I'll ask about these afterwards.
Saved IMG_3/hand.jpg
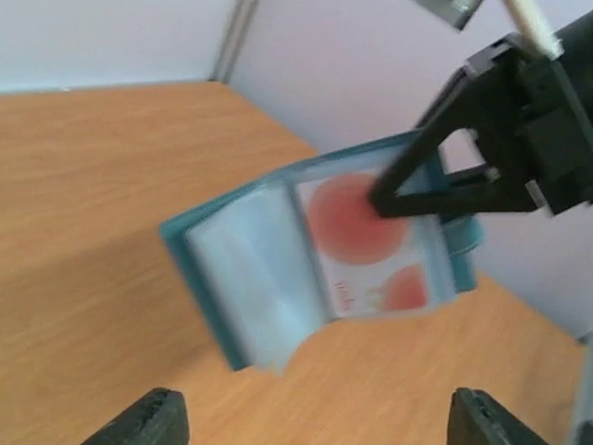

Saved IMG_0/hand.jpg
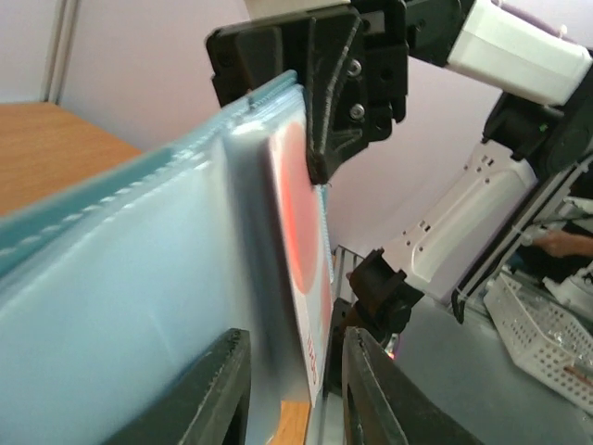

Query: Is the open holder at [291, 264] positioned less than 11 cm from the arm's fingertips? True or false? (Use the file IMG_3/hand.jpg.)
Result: False
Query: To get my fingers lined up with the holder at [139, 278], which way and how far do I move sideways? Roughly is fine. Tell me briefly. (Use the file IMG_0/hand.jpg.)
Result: That's 3 cm left.
